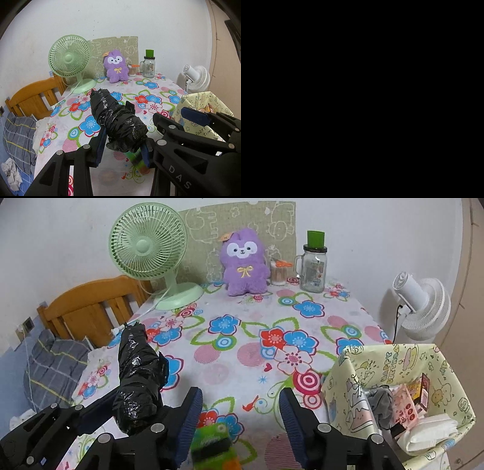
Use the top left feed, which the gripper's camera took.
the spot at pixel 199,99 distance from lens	0.240m
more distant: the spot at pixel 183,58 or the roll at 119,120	the spot at pixel 183,58
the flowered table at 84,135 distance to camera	0.262m
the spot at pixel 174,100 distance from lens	0.364m
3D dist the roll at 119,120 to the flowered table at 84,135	0.212m
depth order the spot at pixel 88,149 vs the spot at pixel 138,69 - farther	the spot at pixel 138,69
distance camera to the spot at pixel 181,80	0.804m
